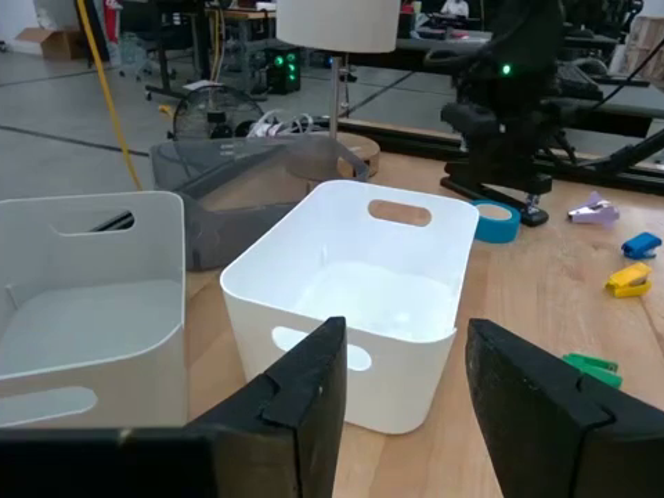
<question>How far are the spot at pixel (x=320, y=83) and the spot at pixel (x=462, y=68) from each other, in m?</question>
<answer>~4.08 m</answer>
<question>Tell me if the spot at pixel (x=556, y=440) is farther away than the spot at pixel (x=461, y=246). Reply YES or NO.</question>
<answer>NO</answer>
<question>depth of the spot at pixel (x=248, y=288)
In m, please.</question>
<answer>0.29 m.</answer>
